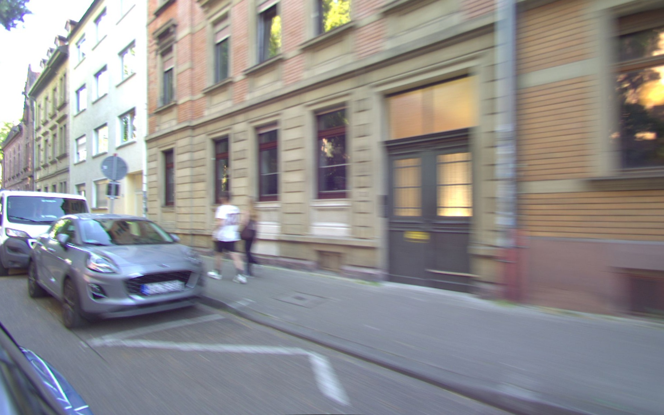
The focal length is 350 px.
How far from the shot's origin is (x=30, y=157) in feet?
99.4

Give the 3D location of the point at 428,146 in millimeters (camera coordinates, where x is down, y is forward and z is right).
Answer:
(-1048, 6207, 1830)

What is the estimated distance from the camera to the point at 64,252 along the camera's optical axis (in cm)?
492

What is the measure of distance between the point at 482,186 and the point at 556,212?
1.04 m

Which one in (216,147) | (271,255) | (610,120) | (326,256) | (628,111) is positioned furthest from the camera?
(216,147)

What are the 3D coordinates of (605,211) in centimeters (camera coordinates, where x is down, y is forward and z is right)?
(7, 443, 357)

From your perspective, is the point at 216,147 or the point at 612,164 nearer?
the point at 612,164

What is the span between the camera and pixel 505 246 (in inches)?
198

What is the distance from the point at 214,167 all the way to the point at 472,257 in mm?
8153

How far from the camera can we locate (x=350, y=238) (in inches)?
275

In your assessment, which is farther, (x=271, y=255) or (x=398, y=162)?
(x=271, y=255)

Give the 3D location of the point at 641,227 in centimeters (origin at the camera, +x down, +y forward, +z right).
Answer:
(25, 421, 384)

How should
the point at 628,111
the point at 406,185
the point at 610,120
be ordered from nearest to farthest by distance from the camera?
the point at 610,120 < the point at 628,111 < the point at 406,185

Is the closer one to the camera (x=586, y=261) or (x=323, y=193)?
(x=586, y=261)

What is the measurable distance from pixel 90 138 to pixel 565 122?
70.3 ft

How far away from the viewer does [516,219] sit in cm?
506

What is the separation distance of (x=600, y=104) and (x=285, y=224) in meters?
6.21

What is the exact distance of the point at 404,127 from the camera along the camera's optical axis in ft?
25.5

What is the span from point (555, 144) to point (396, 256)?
3135mm

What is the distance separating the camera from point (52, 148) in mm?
25392

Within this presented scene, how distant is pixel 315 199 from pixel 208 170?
15.4 feet

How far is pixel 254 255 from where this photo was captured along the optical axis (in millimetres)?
7368

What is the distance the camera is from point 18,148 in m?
36.4
